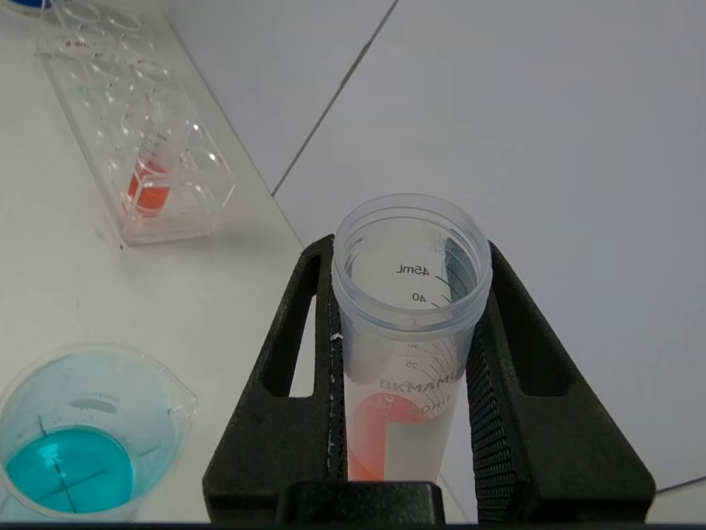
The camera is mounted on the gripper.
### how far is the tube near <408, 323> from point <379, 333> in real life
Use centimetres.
0.7 centimetres

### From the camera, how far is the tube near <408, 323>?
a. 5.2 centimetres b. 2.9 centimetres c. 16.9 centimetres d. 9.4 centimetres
d

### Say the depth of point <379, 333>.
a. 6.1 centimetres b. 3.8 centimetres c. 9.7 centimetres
c

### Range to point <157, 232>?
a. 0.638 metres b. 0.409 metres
b

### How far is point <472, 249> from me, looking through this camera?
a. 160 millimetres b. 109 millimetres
b

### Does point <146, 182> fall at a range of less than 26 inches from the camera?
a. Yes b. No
a

